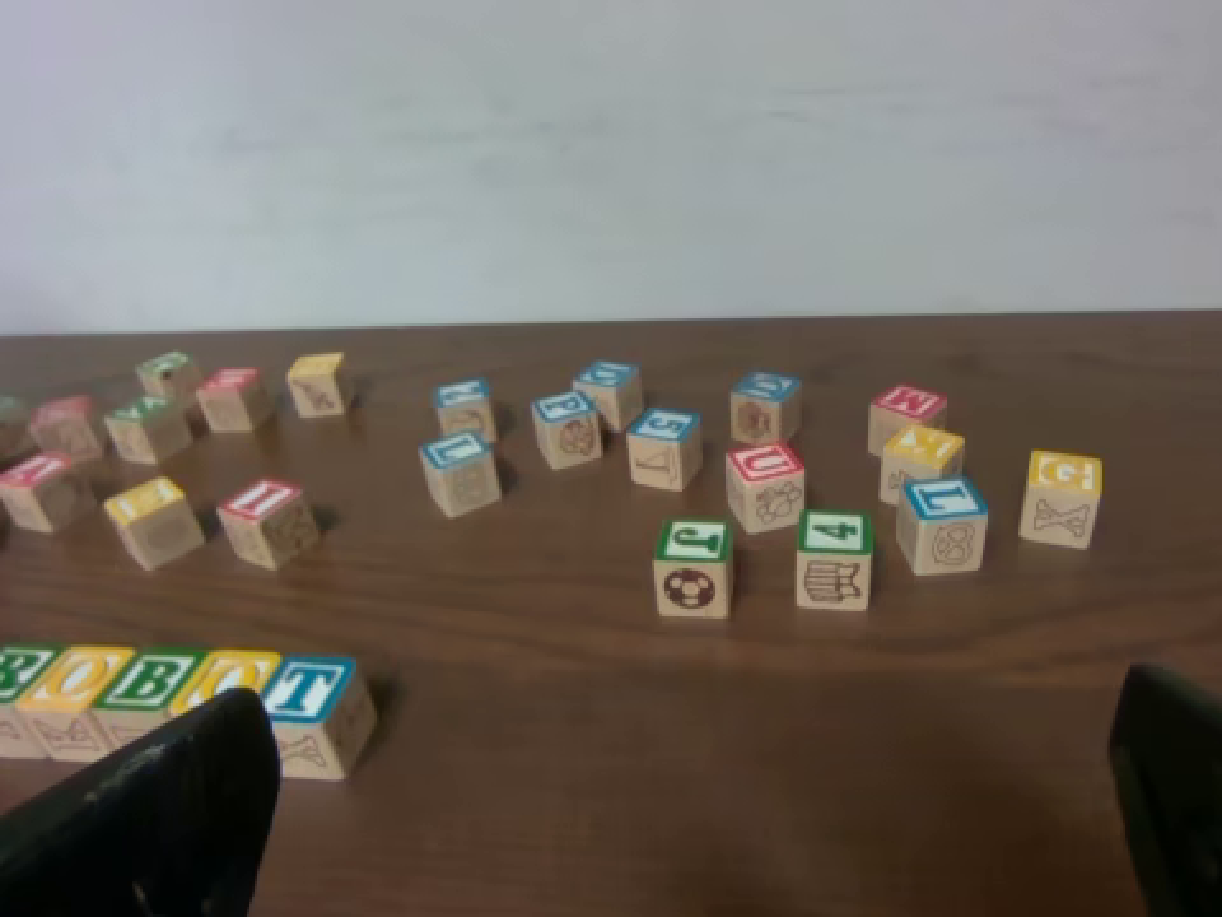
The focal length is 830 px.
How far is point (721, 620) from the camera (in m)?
0.349
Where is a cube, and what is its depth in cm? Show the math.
Location: (696, 538)
Opposite edges: (693, 520), (693, 617)
Size in the image = 617 - 520 = 97 px
True size ≈ 4.1 cm
Depth = focal length * true size / size in the image = 830 * 4.1 / 97 = 35.1 cm
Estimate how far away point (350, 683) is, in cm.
29.6
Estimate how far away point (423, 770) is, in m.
0.294
